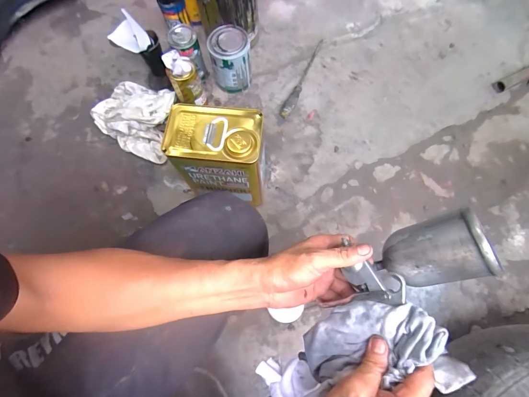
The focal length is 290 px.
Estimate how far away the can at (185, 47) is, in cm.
78.8
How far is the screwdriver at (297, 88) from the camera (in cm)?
82.9
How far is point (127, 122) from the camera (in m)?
0.759
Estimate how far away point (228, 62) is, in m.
0.733
